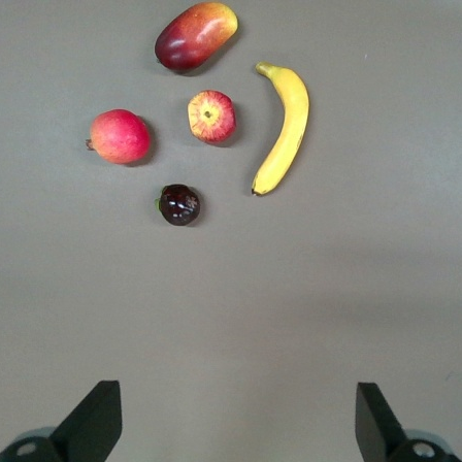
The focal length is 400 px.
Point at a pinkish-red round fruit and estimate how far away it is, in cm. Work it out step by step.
Pixel: (119, 133)
Endpoints: (92, 123), (146, 150)
Apparent size = √((146 − 92)² + (150 − 123)²) = 60 px
Actual size ≈ 7.8 cm
Depth = focal length × actual size ÷ apparent size = 400 × 7.8 ÷ 60 = 52.0 cm
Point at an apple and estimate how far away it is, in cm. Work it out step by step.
Pixel: (212, 123)
Endpoints: (211, 90), (211, 142)
Apparent size = 142 − 90 = 52 px
Actual size ≈ 6.9 cm
Depth = focal length × actual size ÷ apparent size = 400 × 6.9 ÷ 52 = 53.1 cm
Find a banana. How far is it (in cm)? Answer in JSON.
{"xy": [291, 88], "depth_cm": 55.9}
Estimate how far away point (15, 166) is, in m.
0.61
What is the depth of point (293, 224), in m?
0.63
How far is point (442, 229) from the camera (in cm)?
62.7
